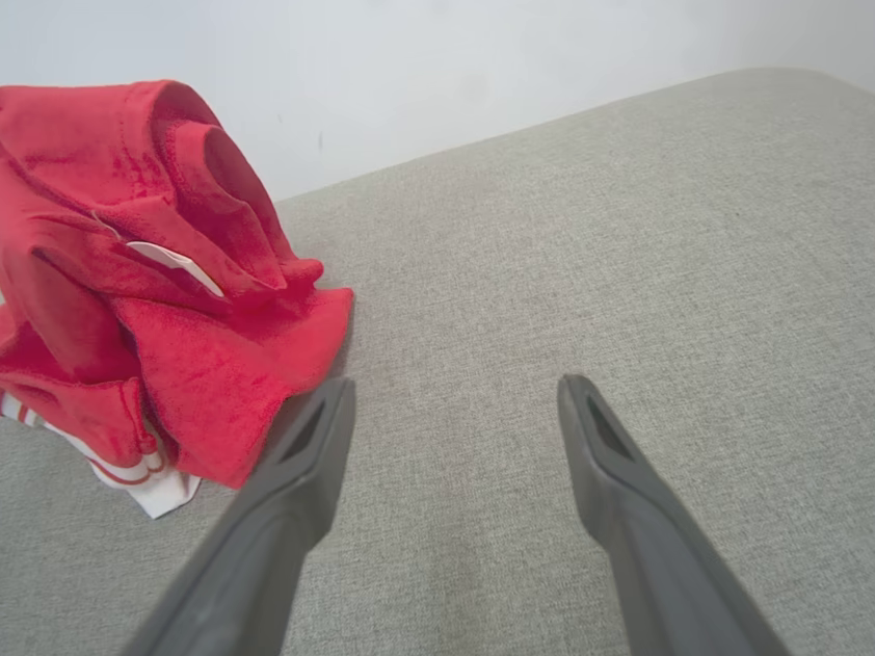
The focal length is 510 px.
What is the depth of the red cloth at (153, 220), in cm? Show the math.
Physical size ≈ 14.7 cm
Edge pixels: (152, 452), (155, 83)
Size in pixels = √((155 − 152)² + (452 − 83)²) = 369 px
Distance from the camera = focal length × physical size / size in pixels = 510 × 14.7 / 369 = 20.3 cm
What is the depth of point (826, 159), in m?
0.293
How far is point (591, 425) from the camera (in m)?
0.095
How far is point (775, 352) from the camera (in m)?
0.206
